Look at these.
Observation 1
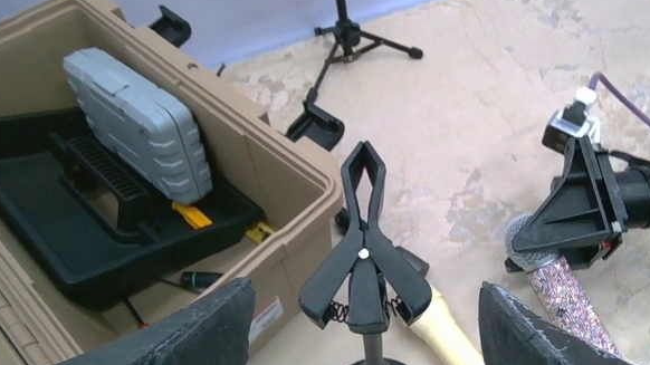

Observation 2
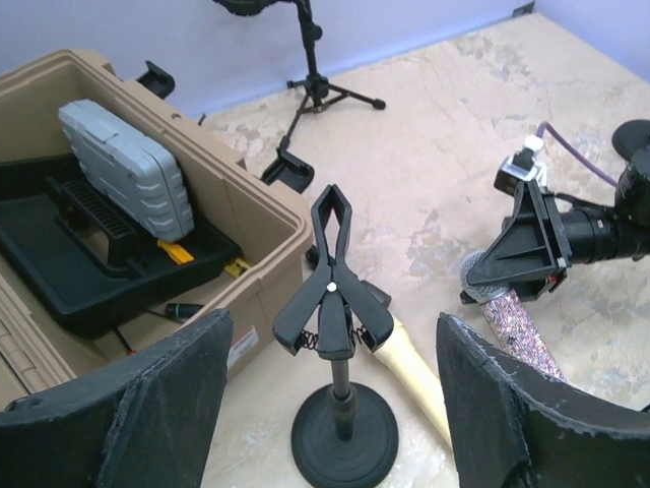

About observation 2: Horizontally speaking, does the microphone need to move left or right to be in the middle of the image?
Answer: left
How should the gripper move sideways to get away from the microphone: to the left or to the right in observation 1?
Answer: left
